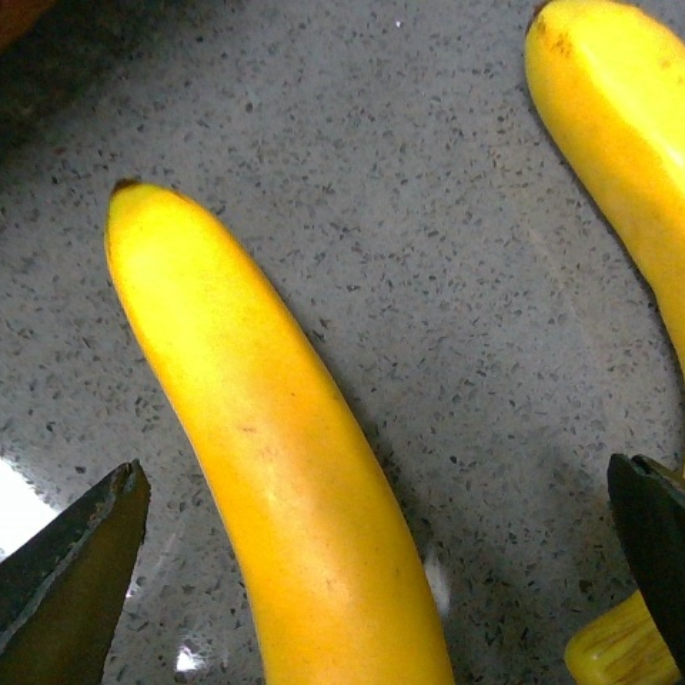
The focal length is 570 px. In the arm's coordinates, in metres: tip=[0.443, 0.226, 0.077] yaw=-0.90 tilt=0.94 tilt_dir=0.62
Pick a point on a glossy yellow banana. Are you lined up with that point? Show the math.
Glossy yellow banana: at (259, 430)
Going straight down, the gripper lands at: (354, 483)
Error right in the image ≈ -0.018 m
Error up in the image ≈ 0.010 m
Image right, in the arm's axes = (cos(yaw), sin(yaw)) = (cos(-0.90), sin(-0.90)) = (0.622, -0.783)
Image up, in the arm's axes = (-sin(yaw), cos(yaw)) = (0.783, 0.622)
Move = error right · image right + error up · image up = -0.018 · (0.622, -0.783) + 0.010 · (0.783, 0.622) = (-0.003, 0.020) m
New position = tip + move = (0.443, 0.226) + (-0.003, 0.020) = (0.440, 0.246) m
Length of the move = √((-0.003)² + 0.020²) = 0.02022 m
Lined up (within 0.02 m)? 0.02022 ≥ 0.02, so no
